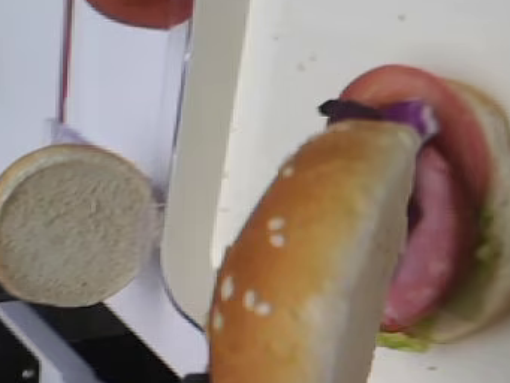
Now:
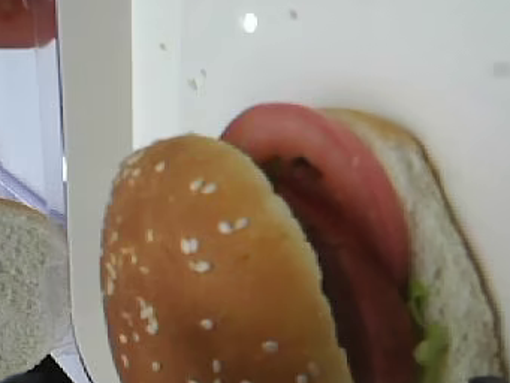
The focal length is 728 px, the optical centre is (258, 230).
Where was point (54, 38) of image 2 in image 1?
[186, 20]
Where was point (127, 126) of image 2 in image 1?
[230, 99]
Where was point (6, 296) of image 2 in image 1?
[98, 233]
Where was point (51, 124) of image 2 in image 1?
[171, 91]
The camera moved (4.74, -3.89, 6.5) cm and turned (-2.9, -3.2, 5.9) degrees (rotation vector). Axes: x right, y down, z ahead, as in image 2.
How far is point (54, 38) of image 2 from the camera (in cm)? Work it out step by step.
Match in image 1: (186, 20)
Lens distortion: small
Without the rotation = (186, 20) rotated by (2.9, 3.2, -5.9) degrees = (203, -13)
Disparity in x = 203 - 54 = 149 px
Pixels from centre = 203 - 258 = -55 px
Depth = (focal length * move right - pixels from centre * move ahead) / disparity = (728 * 4.74 - (-55) * 6.5) / 149 = (3450.72 - (-357.5)) / 149 = 3808.22 / 149 = 25.6 cm
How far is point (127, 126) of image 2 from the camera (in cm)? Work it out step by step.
Match in image 1: (230, 99)
Lens distortion: small
Without the rotation = (230, 99) rotated by (2.9, 3.2, -5.9) degrees = (255, 62)
Disparity in x = 255 - 127 = 128 px
Pixels from centre = 255 - 258 = -3 px
Depth = (focal length * move right - pixels from centre * move ahead) / disparity = (728 * 4.74 - (-3) * 6.5) / 128 = (3450.72 - (-19.5)) / 128 = 3470.22 / 128 = 27.1 cm
